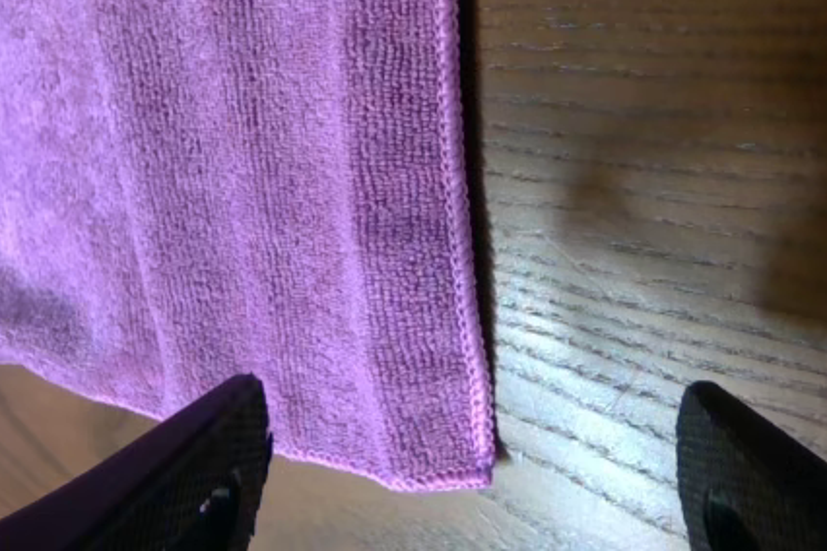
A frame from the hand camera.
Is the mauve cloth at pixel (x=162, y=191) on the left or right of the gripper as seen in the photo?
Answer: Left, judging by the image.
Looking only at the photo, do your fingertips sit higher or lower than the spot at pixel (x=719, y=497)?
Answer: The fingertips are higher in the photo.
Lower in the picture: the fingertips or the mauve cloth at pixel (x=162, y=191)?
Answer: The fingertips are lower in the picture.
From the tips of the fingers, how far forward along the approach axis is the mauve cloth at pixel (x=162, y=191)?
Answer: Close to 9.7 cm.
